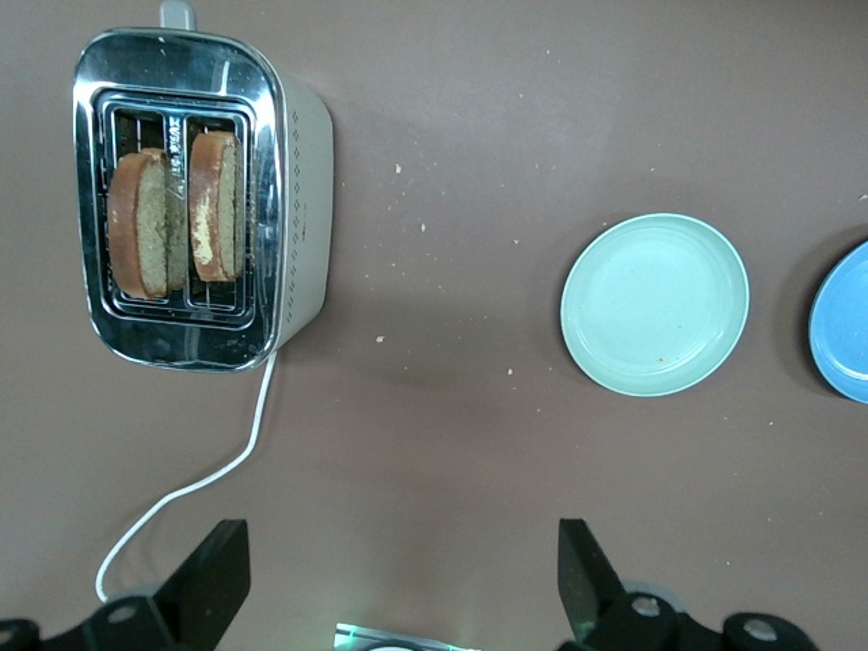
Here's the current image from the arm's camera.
To centre the bread slice seen at 214,204 in a zoomed-in view, which direction should the image itself be dragged, left or right? -> right
If the camera image were accidentally flipped horizontally twice, which side of the gripper would the bread slice seen at 214,204 be on, left or right? -> left
